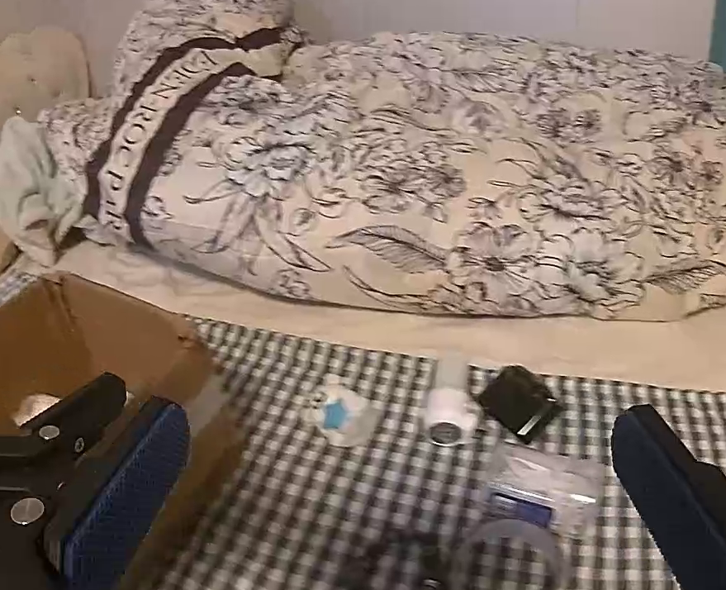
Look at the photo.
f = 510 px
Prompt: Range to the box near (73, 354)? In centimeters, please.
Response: 47.8 cm

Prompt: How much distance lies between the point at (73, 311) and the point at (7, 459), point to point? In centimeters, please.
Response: 38.8 cm

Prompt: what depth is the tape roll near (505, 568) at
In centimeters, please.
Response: 33.5 cm

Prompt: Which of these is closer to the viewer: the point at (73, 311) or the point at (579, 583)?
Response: the point at (579, 583)

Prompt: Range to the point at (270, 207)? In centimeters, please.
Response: 59.7 cm

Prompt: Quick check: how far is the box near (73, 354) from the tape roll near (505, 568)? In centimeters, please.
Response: 45.7 cm

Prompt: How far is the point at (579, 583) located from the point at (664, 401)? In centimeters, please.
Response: 21.6 cm

